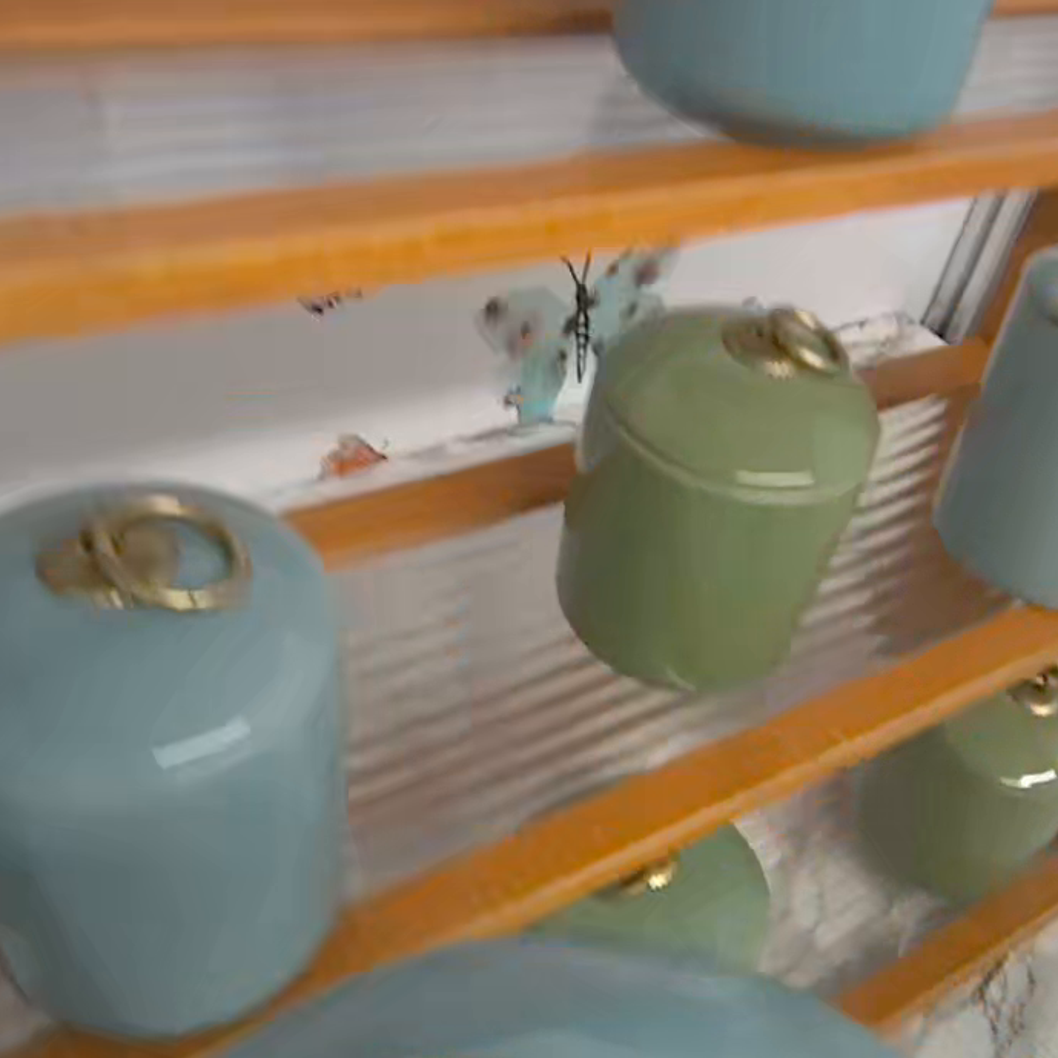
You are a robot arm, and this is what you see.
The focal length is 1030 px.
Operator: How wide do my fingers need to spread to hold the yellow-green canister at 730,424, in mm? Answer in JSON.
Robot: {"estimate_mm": 69}
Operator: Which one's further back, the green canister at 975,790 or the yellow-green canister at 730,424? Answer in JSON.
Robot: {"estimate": "green canister"}
